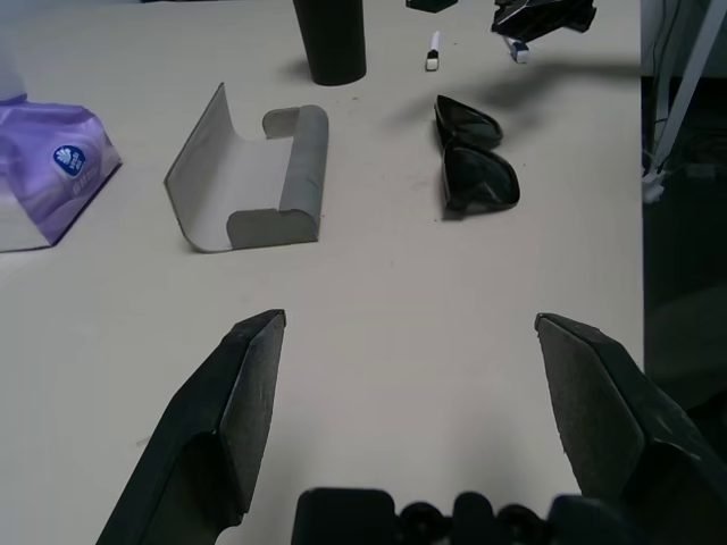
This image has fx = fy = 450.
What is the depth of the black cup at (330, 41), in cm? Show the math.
Actual size ≈ 6.0 cm
Endpoints: (305, 43), (364, 39)
Size in the image = sqrt((364 - 305)^2 + (43 - 39)^2) = 59 px
Depth = focal length * actual size / size in the image = 450 * 6.0 / 59 = 45.8 cm
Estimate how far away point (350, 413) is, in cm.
19.2
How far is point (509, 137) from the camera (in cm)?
34.6
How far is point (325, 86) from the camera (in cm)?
47.1
